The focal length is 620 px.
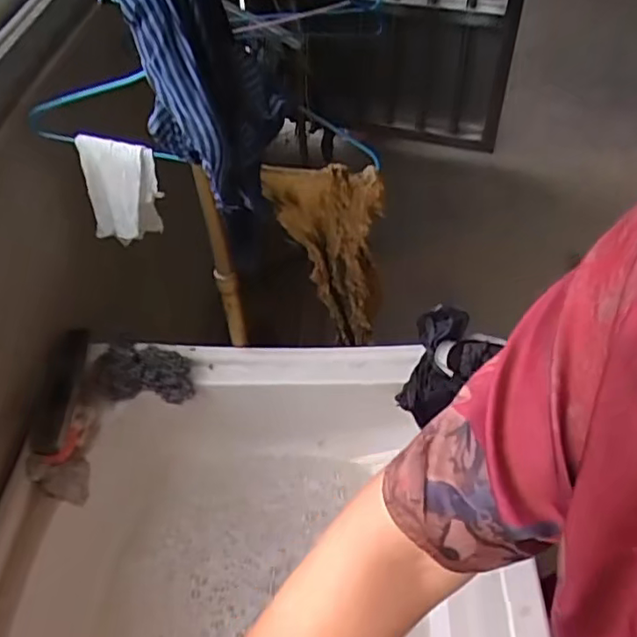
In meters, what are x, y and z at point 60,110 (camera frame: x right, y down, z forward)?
(-0.310, -0.249, 0.738)

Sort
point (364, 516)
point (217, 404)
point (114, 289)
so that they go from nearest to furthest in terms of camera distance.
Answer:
point (364, 516), point (217, 404), point (114, 289)

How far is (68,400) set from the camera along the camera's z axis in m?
0.718

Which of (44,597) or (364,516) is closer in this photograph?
(364,516)

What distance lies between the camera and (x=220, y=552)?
0.805 meters

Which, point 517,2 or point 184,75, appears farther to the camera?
point 517,2

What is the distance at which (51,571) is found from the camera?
2.293ft

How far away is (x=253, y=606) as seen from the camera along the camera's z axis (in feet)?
2.507

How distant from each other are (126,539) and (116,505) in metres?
0.044

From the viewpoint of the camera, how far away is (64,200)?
0.940 metres

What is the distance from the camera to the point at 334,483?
2.822 feet

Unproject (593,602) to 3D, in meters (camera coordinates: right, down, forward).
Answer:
(0.135, 0.140, 0.302)

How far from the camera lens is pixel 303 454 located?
88.2cm

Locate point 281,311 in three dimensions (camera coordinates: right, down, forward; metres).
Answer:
(-0.081, -0.016, 1.333)

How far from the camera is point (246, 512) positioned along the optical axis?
0.832 metres

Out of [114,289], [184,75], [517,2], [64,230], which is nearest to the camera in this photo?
[184,75]

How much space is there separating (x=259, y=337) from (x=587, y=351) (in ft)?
3.773

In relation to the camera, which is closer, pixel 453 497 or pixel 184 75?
pixel 453 497

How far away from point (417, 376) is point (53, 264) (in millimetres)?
625

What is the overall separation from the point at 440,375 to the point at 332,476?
0.749 ft

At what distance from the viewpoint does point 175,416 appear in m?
0.839

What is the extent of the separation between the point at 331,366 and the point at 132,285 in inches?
17.92

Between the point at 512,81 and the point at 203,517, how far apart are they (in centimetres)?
229.0
